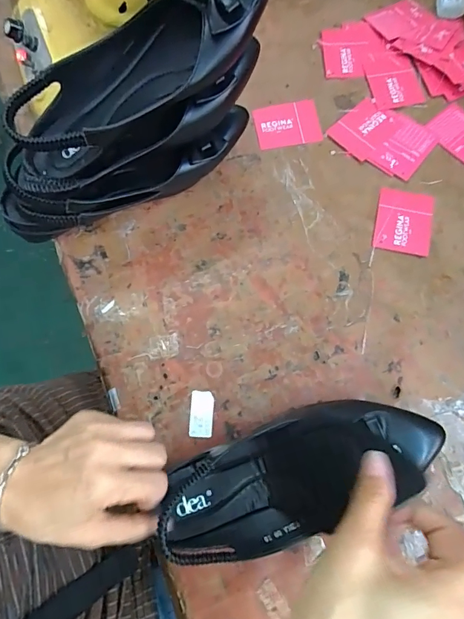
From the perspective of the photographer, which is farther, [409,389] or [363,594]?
[409,389]

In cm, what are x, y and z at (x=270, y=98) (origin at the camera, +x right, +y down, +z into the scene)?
(4.5, -24.8, 48.0)

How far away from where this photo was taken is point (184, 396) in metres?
0.388

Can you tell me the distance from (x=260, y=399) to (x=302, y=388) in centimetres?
4.1

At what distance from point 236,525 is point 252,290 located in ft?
0.684

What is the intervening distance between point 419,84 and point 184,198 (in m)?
0.304

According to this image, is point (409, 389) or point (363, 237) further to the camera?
point (363, 237)

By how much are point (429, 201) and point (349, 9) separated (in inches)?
10.93

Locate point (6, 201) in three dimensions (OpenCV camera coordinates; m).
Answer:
(-0.215, -0.103, 0.395)

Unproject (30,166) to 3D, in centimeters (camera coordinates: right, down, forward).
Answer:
(-17.3, -12.3, 35.4)

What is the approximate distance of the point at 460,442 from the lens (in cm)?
37.3

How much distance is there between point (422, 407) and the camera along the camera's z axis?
37.9cm

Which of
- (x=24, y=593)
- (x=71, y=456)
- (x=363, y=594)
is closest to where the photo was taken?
(x=363, y=594)

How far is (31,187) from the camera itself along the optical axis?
1.089ft

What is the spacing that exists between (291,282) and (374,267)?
0.085 metres

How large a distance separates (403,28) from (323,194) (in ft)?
0.800

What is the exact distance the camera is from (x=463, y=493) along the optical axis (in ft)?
1.185

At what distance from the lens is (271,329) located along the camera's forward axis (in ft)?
1.325

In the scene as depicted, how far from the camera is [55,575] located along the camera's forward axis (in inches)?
14.16

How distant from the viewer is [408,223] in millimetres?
428

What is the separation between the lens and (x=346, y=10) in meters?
0.509

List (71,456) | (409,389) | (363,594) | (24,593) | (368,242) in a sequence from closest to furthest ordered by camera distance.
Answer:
(363,594)
(71,456)
(24,593)
(409,389)
(368,242)

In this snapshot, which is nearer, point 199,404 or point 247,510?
point 247,510
